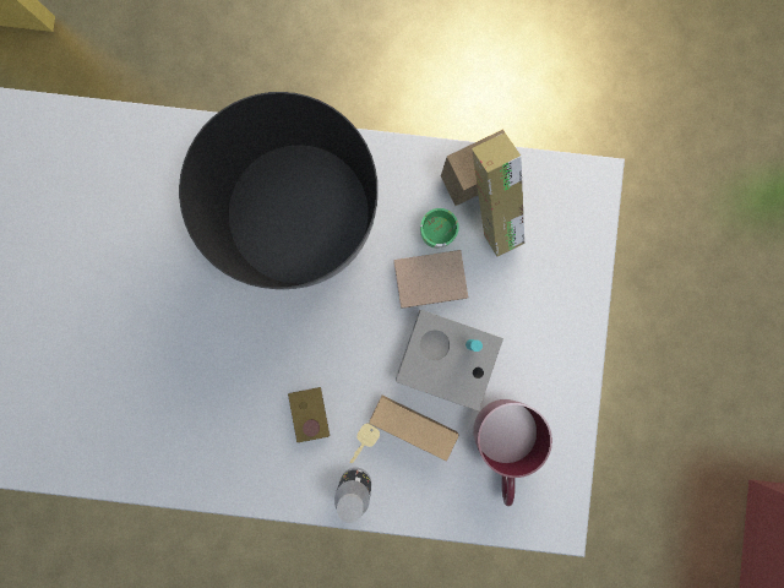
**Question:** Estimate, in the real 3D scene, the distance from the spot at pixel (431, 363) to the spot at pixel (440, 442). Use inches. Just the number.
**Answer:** 4

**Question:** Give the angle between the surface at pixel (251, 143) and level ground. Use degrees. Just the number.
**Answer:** 83

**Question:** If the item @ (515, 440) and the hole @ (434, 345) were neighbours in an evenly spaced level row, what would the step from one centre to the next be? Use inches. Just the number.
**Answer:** 6

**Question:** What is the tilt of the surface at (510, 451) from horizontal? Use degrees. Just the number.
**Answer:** 0

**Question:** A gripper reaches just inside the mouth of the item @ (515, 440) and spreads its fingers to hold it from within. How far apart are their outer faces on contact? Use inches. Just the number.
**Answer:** 3

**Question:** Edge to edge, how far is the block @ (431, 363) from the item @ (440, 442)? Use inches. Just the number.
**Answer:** 1

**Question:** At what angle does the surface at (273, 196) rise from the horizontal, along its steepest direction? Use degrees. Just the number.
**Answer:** 0

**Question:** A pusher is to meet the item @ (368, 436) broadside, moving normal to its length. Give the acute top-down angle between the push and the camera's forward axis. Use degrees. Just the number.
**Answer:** 57

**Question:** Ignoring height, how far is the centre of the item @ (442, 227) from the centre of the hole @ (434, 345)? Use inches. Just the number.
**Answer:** 6

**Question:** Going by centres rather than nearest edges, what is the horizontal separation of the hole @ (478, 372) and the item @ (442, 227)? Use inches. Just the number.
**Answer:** 8

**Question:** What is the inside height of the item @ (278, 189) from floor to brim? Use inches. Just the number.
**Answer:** 6

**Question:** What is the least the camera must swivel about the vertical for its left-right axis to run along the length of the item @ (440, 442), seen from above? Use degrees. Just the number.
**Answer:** 26

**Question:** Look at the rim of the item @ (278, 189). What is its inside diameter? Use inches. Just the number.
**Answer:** 9

